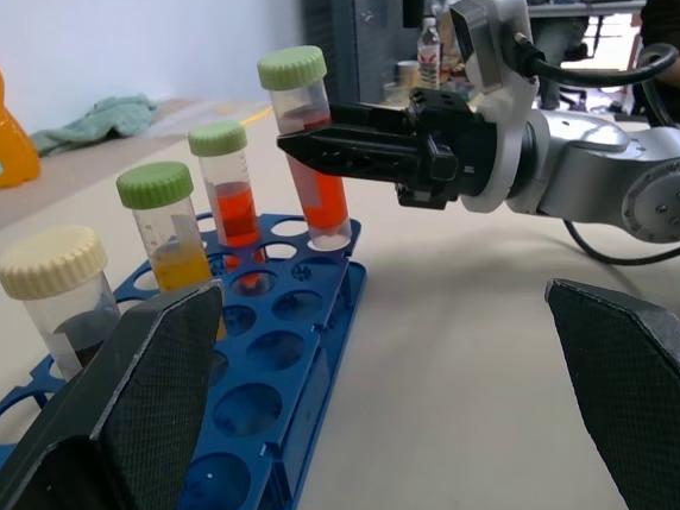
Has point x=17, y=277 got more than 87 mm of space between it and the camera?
yes

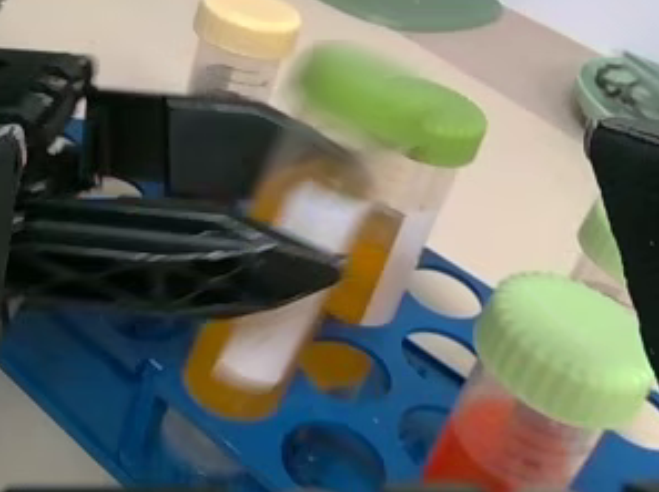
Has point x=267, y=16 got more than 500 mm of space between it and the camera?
no

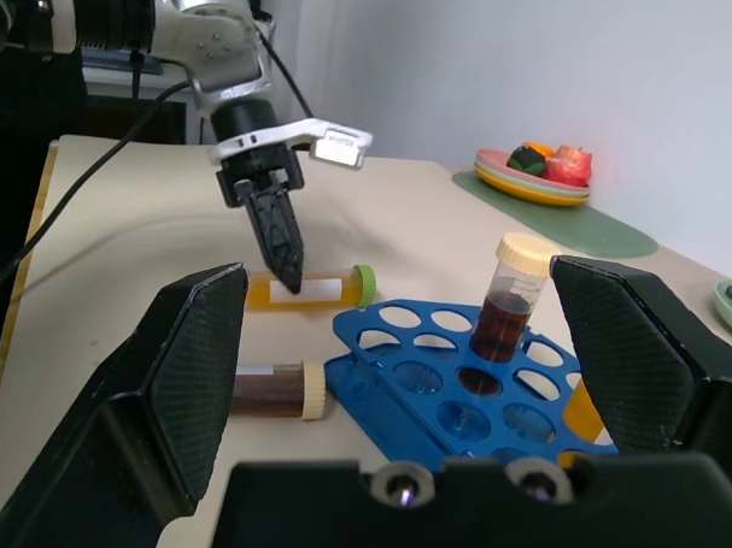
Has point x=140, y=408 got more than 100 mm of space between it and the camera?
no

